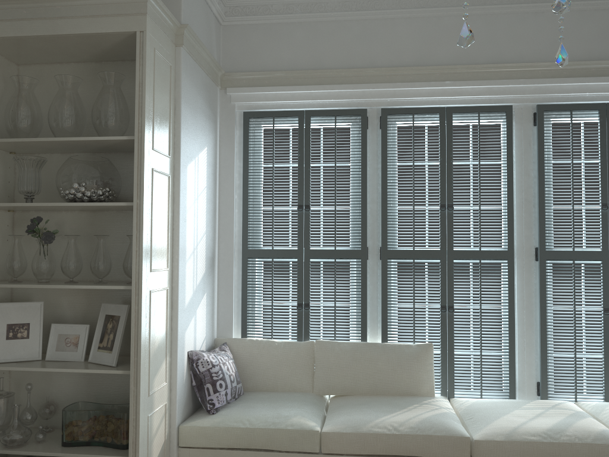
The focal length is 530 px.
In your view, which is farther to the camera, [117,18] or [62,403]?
[62,403]

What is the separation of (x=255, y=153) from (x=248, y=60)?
657 mm

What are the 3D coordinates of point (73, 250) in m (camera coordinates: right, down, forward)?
(-1.21, 0.12, 2.77)

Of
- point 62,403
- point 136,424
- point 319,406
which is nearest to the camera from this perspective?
point 136,424

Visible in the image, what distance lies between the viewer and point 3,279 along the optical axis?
2.92m

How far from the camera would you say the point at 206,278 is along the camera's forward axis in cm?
341

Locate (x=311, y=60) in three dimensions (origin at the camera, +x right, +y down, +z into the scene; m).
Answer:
(0.05, -1.17, 3.68)

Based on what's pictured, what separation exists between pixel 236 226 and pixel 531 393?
7.45 feet

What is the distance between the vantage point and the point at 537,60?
3517 mm

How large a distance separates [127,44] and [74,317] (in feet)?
4.95

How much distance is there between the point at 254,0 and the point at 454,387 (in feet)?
9.73

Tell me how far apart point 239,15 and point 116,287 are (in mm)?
2177

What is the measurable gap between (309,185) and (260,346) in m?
1.14

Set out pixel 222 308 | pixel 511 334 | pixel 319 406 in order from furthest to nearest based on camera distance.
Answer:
pixel 222 308
pixel 511 334
pixel 319 406

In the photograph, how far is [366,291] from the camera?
3551 millimetres

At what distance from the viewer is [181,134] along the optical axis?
295cm

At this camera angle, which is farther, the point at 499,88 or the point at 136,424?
the point at 499,88

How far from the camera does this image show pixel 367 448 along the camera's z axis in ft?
9.09

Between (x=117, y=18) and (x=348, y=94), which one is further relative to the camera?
(x=348, y=94)

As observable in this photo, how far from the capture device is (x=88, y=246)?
9.66ft

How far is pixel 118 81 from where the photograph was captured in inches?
109

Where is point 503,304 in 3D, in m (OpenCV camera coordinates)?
(1.34, 0.51, 3.55)

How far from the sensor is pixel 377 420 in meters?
2.89
